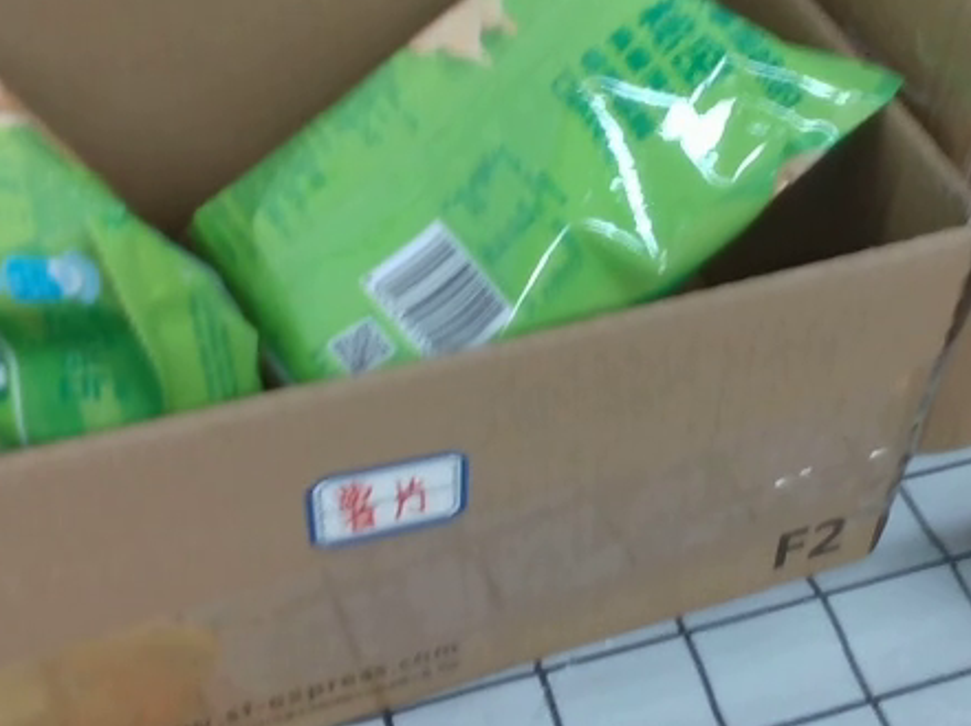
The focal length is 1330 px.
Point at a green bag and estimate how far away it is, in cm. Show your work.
Location: (558, 152)
Edges: (284, 373), (730, 11)
Size in the image = √((730 − 284)² + (373 − 11)²) = 574 px
Physical size ≈ 16.1 cm
Distance = focal length × physical size ÷ size in the image = 1330 × 16.1 ÷ 574 = 37.3 cm
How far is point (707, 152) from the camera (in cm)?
36.8
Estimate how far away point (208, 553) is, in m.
0.31
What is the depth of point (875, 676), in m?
0.43
